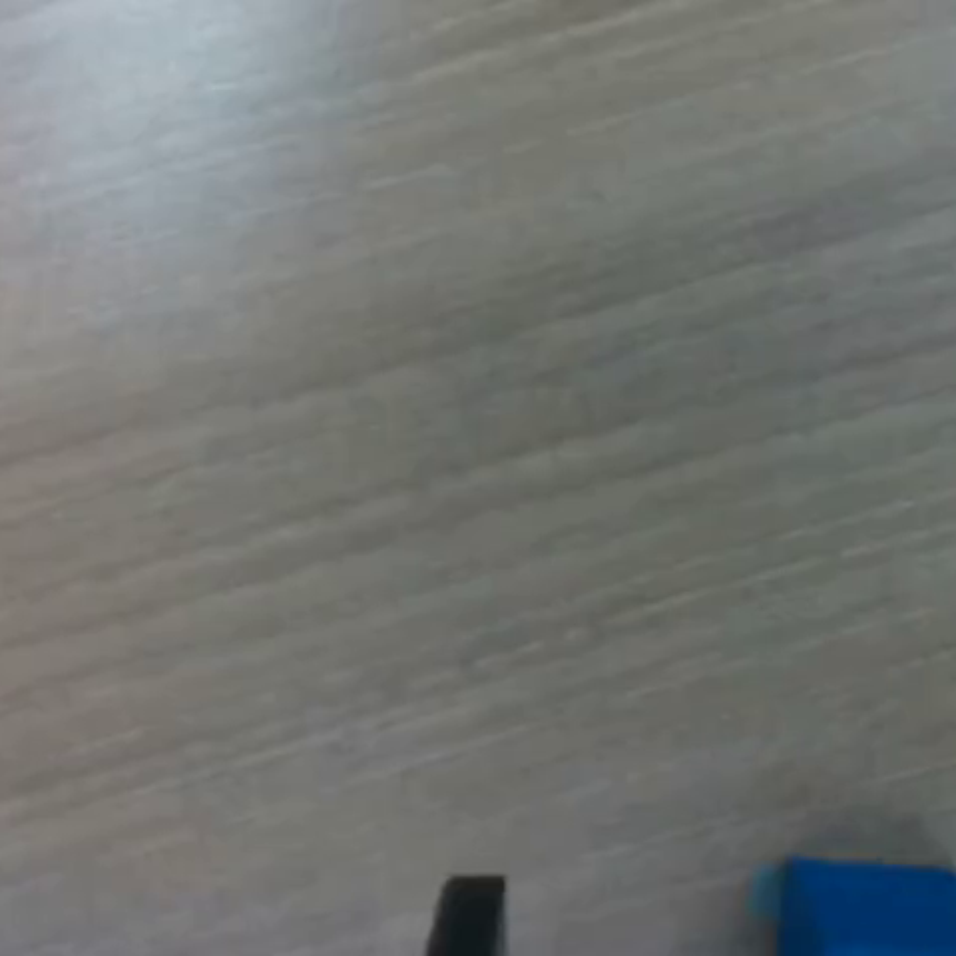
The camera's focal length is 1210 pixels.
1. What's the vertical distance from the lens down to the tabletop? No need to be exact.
17 centimeters.
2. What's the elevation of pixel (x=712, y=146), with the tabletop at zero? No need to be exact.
0 centimeters.
